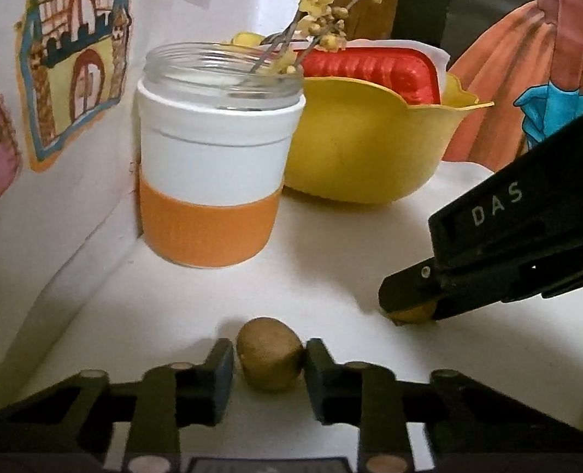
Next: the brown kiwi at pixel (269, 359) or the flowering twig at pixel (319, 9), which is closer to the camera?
the brown kiwi
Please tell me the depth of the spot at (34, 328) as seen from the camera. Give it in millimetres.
136 millimetres
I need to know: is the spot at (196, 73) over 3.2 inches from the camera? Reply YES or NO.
YES
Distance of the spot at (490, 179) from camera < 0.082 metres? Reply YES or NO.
NO
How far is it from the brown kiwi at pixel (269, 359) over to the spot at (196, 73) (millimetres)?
134 millimetres
